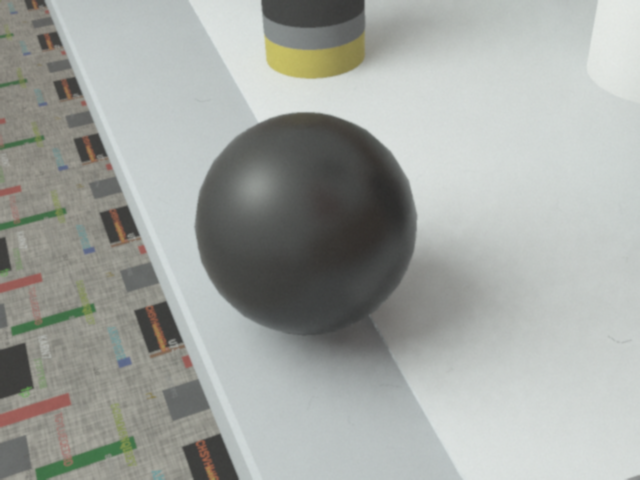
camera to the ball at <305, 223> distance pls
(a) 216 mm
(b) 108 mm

a

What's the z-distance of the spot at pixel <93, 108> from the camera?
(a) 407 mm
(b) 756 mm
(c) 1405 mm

a

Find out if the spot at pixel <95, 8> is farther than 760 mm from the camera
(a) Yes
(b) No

b

